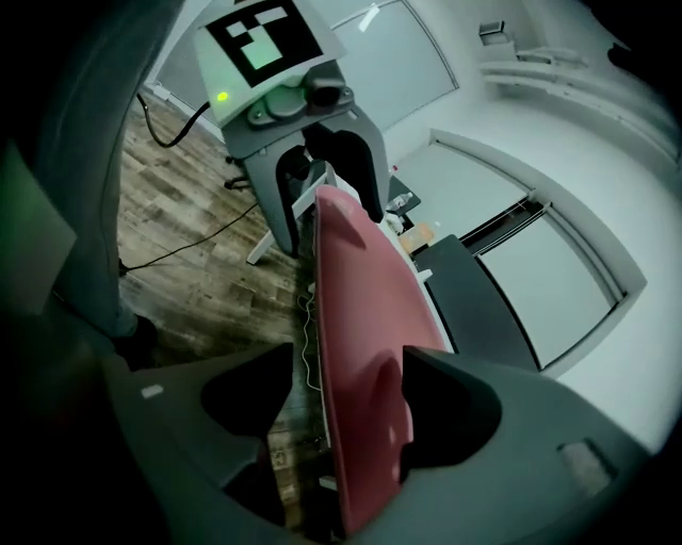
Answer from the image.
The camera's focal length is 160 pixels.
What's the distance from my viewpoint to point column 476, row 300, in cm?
around 50.6 centimetres
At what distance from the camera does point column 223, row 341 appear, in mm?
around 575 millimetres
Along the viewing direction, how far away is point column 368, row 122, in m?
around 0.109 metres
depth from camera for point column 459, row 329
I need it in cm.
around 50.8 centimetres
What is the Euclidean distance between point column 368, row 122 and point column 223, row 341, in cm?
around 85.2 centimetres
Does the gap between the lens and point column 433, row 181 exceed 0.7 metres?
yes
